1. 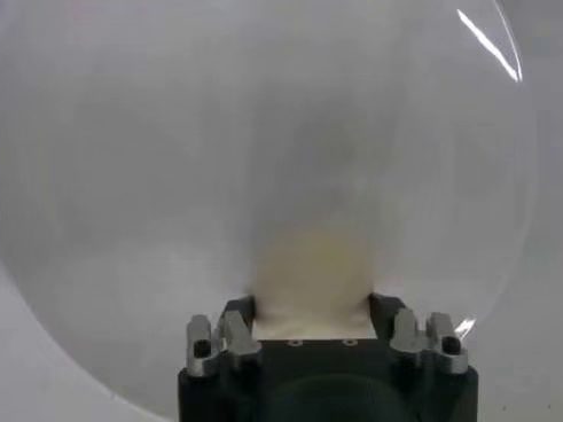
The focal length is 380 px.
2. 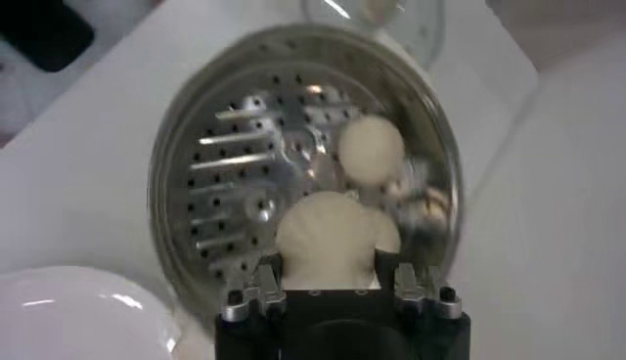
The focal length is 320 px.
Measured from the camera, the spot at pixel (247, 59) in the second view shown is 31 centimeters away.
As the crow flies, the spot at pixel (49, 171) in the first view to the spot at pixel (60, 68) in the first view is 5 centimeters.
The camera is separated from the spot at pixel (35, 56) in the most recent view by 80 centimeters.
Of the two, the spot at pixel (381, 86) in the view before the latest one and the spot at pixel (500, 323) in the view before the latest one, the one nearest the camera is the spot at pixel (381, 86) in the view before the latest one.
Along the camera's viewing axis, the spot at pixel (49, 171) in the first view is 20 centimeters out.
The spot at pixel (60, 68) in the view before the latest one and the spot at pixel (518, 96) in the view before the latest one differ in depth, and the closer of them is the spot at pixel (60, 68) in the view before the latest one.
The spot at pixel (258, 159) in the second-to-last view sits 23 centimeters from the camera.
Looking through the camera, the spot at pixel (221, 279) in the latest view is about 31 centimeters away.
